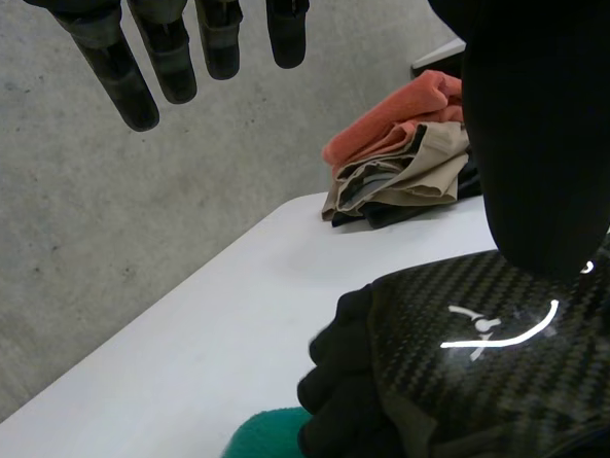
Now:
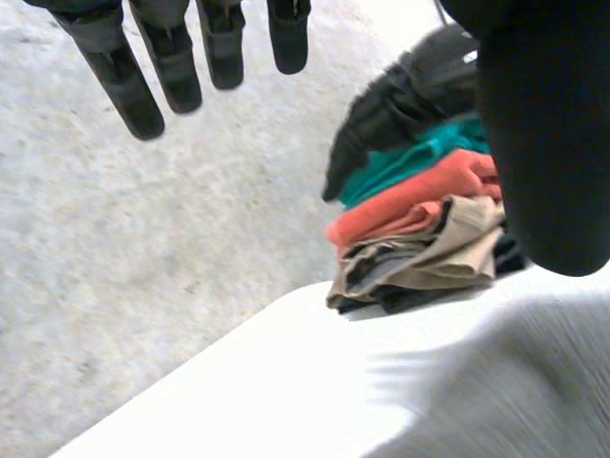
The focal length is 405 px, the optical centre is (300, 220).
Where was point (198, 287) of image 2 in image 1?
[207, 202]
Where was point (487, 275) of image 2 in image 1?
[451, 196]
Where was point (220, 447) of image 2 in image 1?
[253, 326]
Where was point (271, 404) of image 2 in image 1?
[285, 297]
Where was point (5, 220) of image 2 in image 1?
[42, 153]
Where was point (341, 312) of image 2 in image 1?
[333, 225]
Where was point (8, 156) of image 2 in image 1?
[33, 92]
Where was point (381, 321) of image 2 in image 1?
[366, 235]
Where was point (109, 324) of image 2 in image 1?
[140, 237]
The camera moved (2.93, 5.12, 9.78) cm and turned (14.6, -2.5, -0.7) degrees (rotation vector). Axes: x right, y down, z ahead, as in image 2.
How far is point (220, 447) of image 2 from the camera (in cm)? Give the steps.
Same point in image 1: (253, 326)
Lens distortion: small
Without the rotation = (253, 326) rotated by (-14.6, 2.5, 0.7) degrees = (265, 446)
Shift in x = 265 - 220 = 45 px
Pixels from centre = 265 - 300 = -35 px
Depth = (focal length * move right - pixels from centre * move ahead) / shift = (405 * 2.93 - (-35) * 9.78) / 45 = (1186.65 - (-342.3)) / 45 = 1528.95 / 45 = 34.0 cm
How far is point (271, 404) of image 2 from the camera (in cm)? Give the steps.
Same point in image 1: (285, 297)
Lens distortion: small
Without the rotation = (285, 297) rotated by (-14.6, 2.5, 0.7) degrees = (301, 412)
Shift in x = 301 - 271 = 30 px
Pixels from centre = 301 - 300 = 1 px
Depth = (focal length * move right - pixels from centre * move ahead) / shift = (405 * 2.93 - 1 * 9.78) / 30 = (1186.65 - 9.78) / 30 = 1176.87 / 30 = 39.2 cm
